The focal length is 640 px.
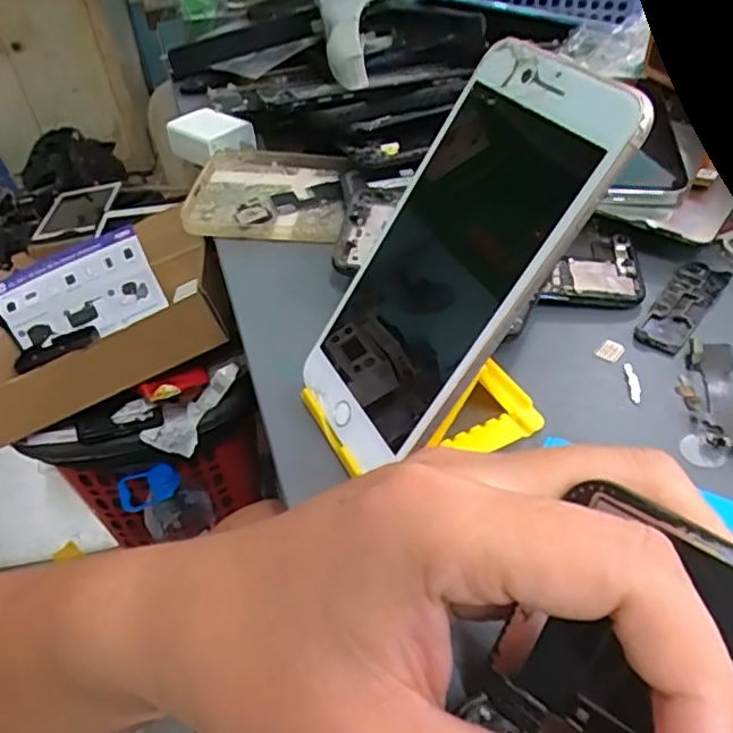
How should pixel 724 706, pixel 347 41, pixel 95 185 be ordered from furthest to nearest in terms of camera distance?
pixel 95 185 → pixel 347 41 → pixel 724 706

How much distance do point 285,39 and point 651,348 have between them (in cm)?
39.5

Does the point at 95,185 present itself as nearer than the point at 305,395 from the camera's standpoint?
No

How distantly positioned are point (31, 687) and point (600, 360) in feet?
0.84

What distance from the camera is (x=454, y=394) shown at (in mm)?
220

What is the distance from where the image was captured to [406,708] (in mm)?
139

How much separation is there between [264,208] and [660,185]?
22.6 centimetres

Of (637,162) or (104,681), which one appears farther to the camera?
(637,162)

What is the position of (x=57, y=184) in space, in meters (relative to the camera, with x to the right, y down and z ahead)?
(-0.812, -0.478, 1.677)

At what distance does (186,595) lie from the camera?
168mm

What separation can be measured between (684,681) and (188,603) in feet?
0.38

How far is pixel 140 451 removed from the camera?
0.77m

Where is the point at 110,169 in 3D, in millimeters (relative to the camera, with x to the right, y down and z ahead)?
(-664, -511, 1659)

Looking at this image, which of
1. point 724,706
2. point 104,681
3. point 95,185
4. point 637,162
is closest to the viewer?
point 724,706

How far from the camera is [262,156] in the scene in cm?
43.6

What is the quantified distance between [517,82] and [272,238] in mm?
196

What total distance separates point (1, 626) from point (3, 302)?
75.8 centimetres

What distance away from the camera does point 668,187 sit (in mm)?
350

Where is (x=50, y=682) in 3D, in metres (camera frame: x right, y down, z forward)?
(-0.100, 0.100, 0.202)

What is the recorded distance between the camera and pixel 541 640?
160 mm

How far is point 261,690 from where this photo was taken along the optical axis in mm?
142

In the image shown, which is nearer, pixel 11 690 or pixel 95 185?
pixel 11 690

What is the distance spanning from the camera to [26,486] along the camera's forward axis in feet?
3.74
